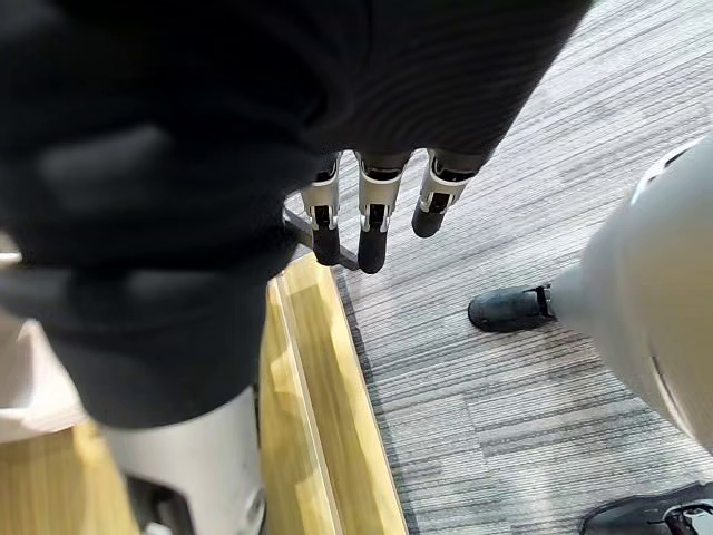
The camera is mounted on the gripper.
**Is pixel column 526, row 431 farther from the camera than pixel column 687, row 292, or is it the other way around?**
Pixel column 526, row 431

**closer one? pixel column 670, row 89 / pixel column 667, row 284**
Pixel column 667, row 284

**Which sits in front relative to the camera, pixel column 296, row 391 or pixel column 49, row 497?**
Pixel column 49, row 497

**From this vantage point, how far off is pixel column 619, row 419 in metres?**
0.444m

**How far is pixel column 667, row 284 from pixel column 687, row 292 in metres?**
0.009m

